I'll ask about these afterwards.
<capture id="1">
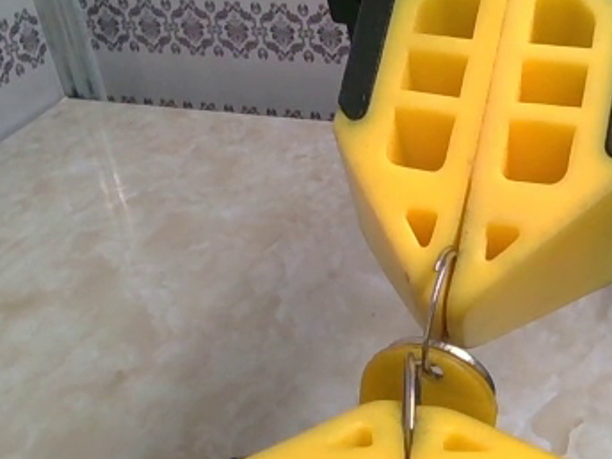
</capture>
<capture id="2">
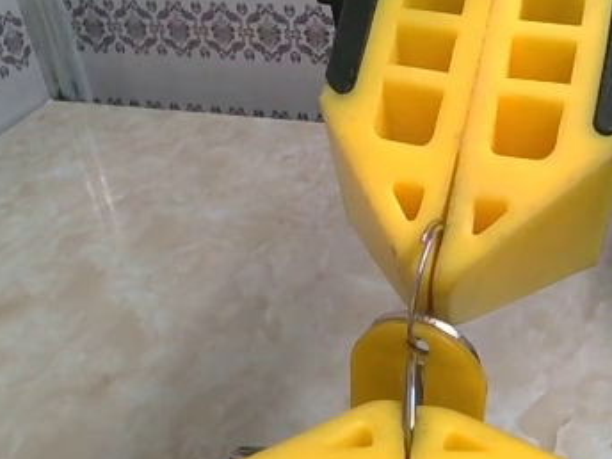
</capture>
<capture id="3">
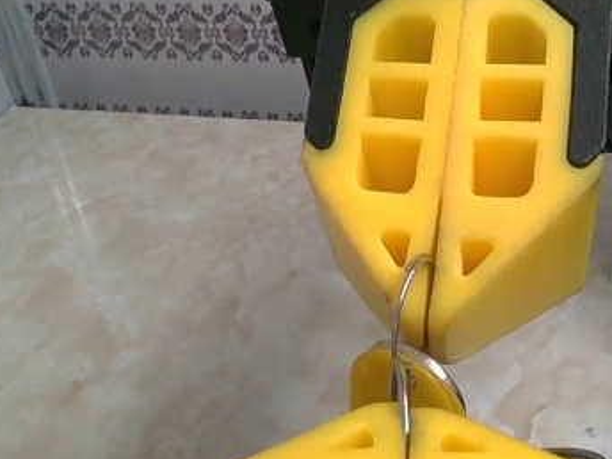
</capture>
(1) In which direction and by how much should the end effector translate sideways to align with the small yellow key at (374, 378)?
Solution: Should be 0.6 cm left.
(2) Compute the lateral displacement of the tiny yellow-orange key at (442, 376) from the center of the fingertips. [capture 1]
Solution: Around 0.5 cm right.
